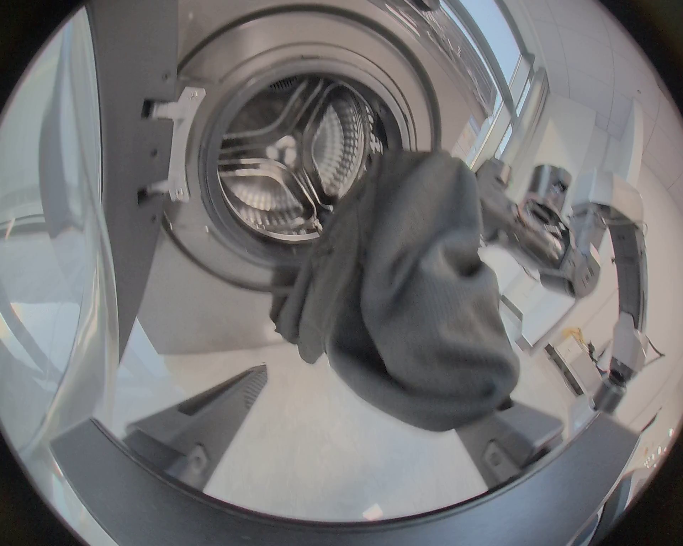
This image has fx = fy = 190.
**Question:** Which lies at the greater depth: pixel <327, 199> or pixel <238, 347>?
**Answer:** pixel <327, 199>

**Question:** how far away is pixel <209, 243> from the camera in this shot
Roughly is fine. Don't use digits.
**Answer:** two hundred thirty-seven millimetres

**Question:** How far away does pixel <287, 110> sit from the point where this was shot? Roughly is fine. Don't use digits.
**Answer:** three hundred sixty-four millimetres

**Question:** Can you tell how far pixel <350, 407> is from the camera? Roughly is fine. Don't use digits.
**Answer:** four hundred forty-four millimetres

